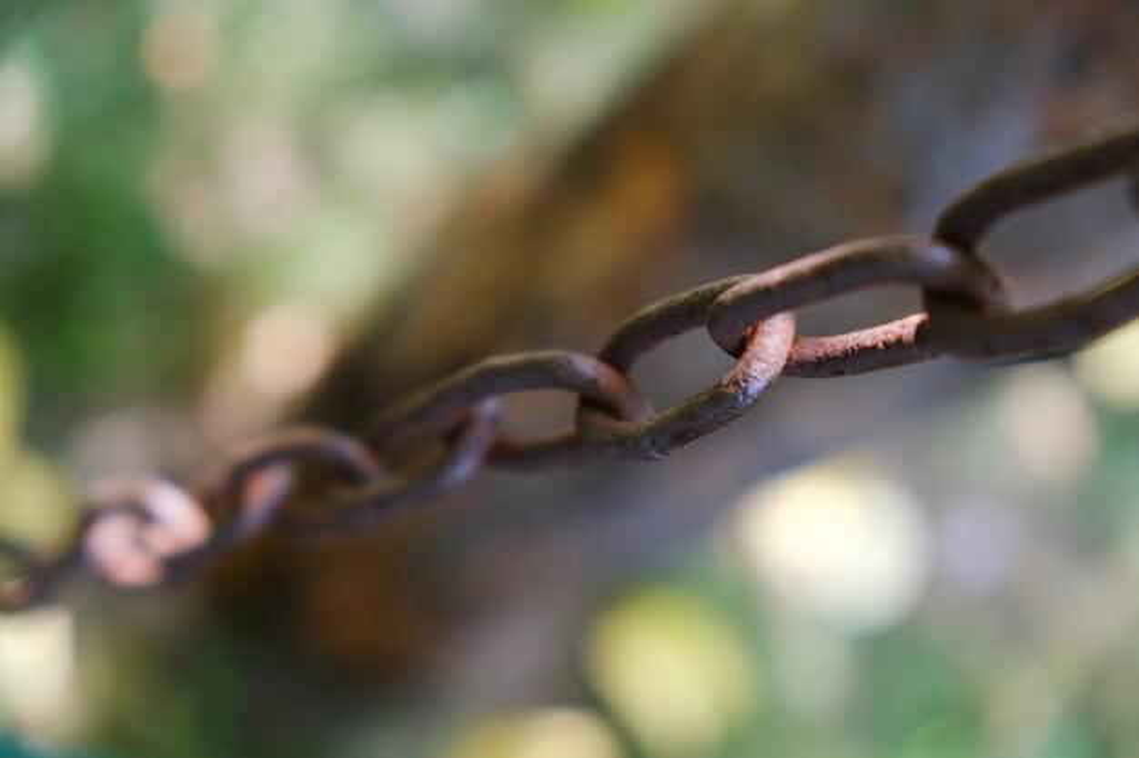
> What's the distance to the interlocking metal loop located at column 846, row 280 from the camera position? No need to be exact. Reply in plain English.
Depth: 20 cm.
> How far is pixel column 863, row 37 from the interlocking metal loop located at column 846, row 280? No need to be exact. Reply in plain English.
~11 cm
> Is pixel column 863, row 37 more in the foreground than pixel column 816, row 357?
no
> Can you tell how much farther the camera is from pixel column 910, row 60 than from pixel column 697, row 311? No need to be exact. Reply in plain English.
Estimated 9 cm.
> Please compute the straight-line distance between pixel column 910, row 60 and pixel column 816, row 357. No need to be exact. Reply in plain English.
Best guess: 11 cm.
